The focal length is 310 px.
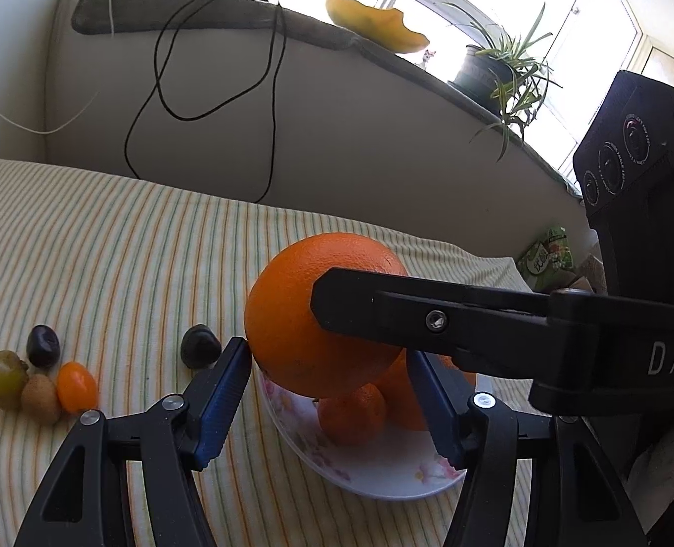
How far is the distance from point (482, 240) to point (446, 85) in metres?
0.42

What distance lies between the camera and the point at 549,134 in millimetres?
1355

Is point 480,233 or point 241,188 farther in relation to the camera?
point 480,233

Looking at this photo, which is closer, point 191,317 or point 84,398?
point 84,398

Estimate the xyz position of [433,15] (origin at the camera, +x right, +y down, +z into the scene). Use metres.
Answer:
(0.405, -1.045, 0.855)

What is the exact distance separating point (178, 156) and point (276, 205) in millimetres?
193

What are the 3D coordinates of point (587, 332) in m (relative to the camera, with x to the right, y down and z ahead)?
(0.038, 0.009, 0.034)

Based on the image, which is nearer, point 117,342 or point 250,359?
point 250,359

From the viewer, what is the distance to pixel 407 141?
1.558 feet

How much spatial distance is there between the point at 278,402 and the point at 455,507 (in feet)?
0.49

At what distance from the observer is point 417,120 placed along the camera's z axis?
0.45 meters

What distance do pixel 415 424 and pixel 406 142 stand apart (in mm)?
452

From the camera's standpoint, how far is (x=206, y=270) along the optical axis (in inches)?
8.26

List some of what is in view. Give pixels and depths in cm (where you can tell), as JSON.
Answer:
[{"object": "plate", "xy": [386, 473], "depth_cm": 13.9}, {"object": "dark plum", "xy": [43, 345]}, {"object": "green grape", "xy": [3, 374]}, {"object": "small kiwi", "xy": [40, 399]}, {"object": "kumquat", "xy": [77, 387]}]

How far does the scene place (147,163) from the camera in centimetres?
39.1

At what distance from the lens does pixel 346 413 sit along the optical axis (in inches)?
5.52

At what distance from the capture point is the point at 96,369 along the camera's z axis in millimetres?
126

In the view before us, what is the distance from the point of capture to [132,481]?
9.7 centimetres
